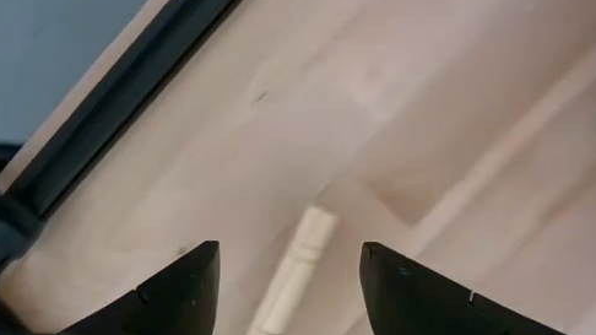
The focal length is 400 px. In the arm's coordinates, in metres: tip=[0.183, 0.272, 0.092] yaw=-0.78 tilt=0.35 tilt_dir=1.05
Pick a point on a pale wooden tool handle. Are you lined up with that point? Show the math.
Pale wooden tool handle: pixel (318, 222)
Where the gripper would land: (290, 222)
Error right in the picture ≈ 0.015 m
Error up in the picture ≈ 0.001 m
Picture right, in the arm's axes = (cos(yaw), sin(yaw)) = (cos(-0.78), sin(-0.78)) = (0.711, -0.703)
Picture up, in the arm's axes = (-sin(yaw), cos(yaw)) = (0.703, 0.711)
Move = error right × picture right + error up × picture up = 0.015 × (0.711, -0.703) + 0.001 × (0.703, 0.711) = (0.011, -0.010) m
Target = tip + move = (0.183, 0.272) + (0.011, -0.010) = (0.194, 0.262) m
Distance to move = √(0.011² + (-0.010)²) = 0.015 m
Lined up (within 0.02 m)? 0.015 < 0.02, so yes
